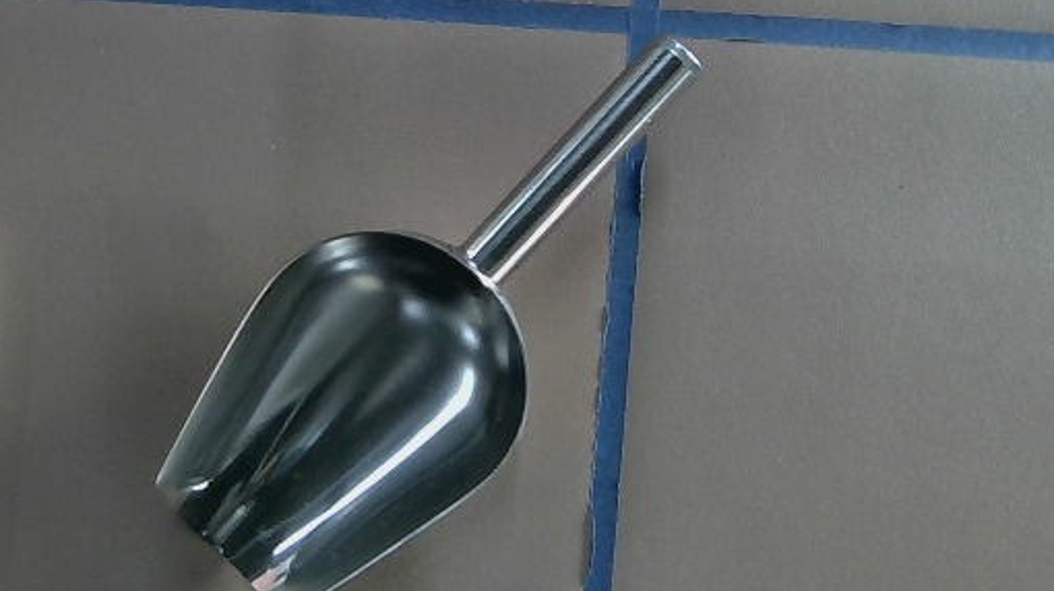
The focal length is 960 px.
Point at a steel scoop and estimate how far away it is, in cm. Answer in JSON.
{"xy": [364, 395], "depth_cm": 32.8}
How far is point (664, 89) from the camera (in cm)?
29.8
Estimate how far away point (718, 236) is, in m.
0.351
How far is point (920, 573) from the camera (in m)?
0.344
